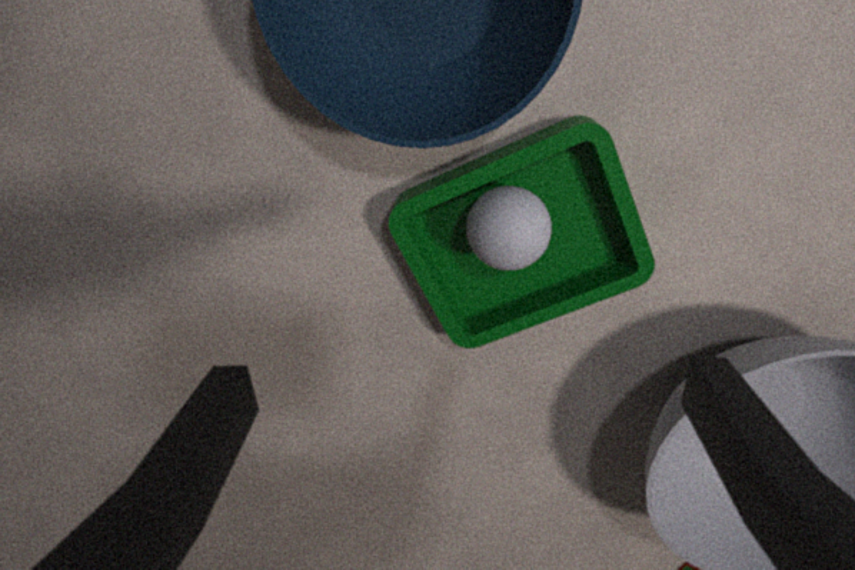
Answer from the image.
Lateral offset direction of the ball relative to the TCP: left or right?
right
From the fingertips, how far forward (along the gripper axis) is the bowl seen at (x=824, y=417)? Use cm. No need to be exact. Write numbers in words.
fifteen centimetres
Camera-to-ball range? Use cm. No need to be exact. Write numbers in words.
twenty-two centimetres
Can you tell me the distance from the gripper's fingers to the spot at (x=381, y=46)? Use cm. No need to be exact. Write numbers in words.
seventeen centimetres
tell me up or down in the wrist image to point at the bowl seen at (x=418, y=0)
up
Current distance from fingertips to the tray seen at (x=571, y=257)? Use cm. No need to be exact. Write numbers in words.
eighteen centimetres
